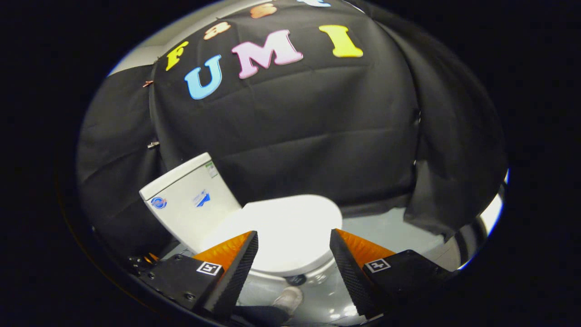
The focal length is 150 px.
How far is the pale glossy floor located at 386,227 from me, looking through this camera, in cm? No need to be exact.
55 cm

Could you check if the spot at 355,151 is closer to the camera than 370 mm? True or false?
False

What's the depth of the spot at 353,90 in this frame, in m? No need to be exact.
0.55 m

